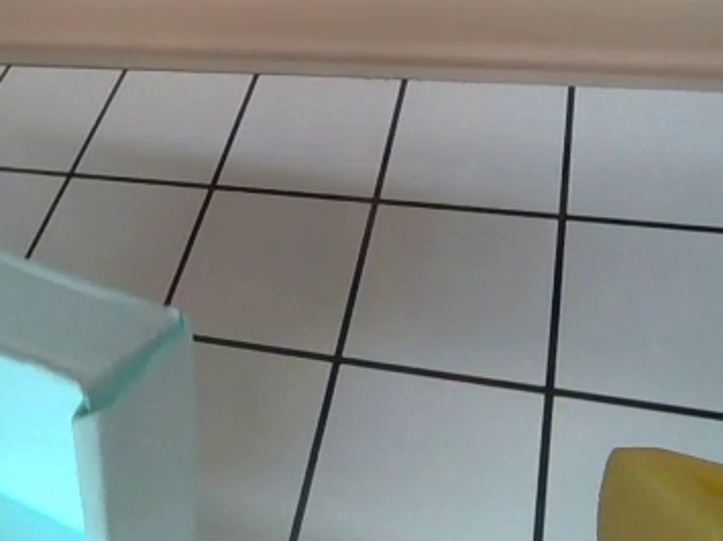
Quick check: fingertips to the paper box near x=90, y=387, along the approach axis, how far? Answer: 0.07m forward.
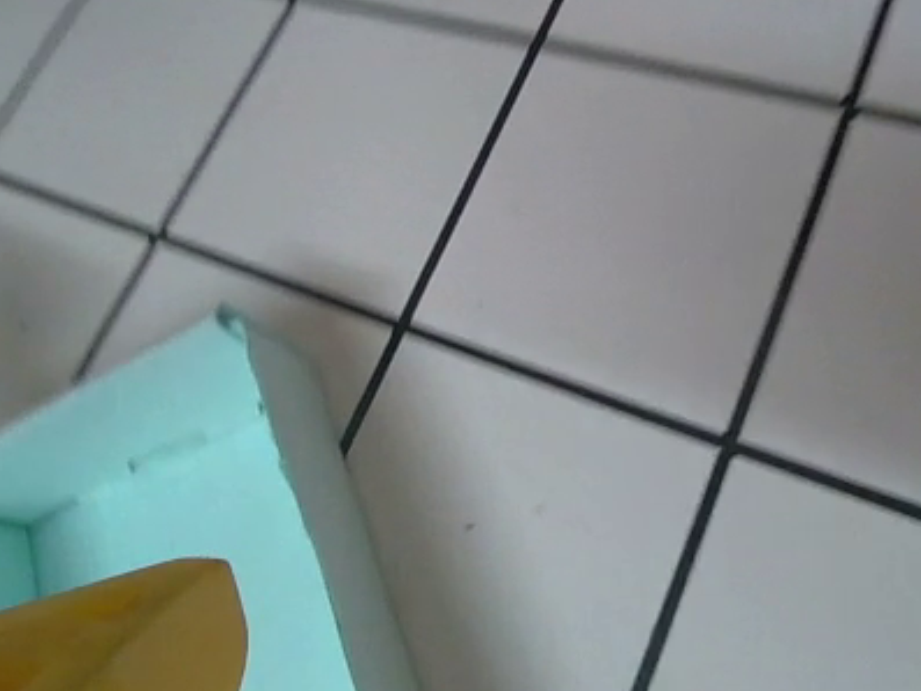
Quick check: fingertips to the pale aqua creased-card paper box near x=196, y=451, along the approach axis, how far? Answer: 0.15m forward.
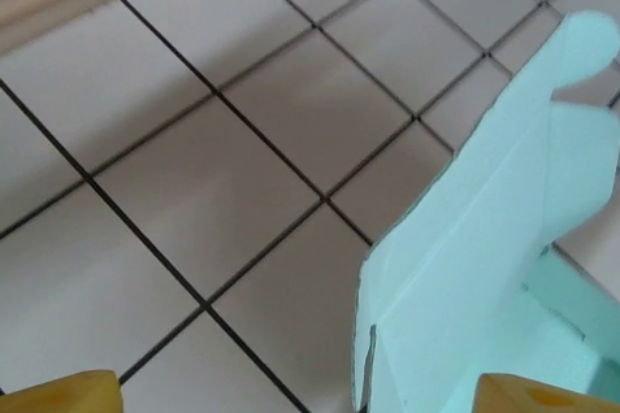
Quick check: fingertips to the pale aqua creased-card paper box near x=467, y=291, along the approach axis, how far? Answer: 0.12m forward.
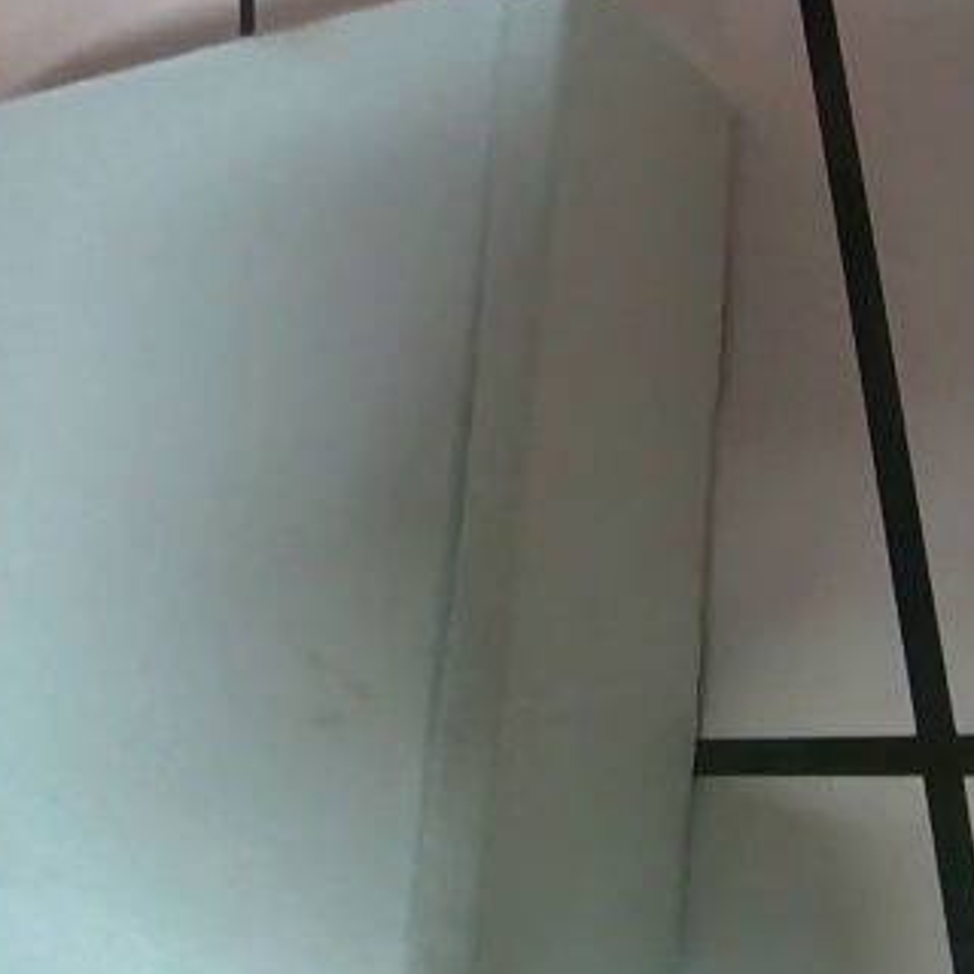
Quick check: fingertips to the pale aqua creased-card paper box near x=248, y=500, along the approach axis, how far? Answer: 0.04m forward.
